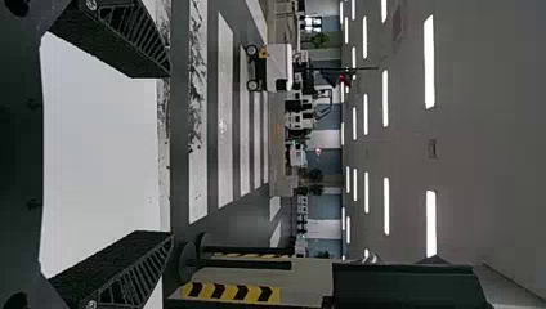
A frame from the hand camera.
(1) i need the depth for the spot at pixel (x=189, y=206)
Solution: 2.42 meters
(2) Please estimate how far the spot at pixel (x=487, y=104) lies from the spot at pixel (x=63, y=95).
Solution: 3.21 meters
(3) In three-dimensional space, how far apart are the spot at pixel (x=178, y=295) and the spot at pixel (x=244, y=27)?
Solution: 3.76 meters
(4) What depth does the camera see the spot at pixel (x=455, y=234) at?
Solution: 3.20 meters
(5) Can you tell how far the spot at pixel (x=487, y=104) is from the camera?
Solution: 2.61 meters
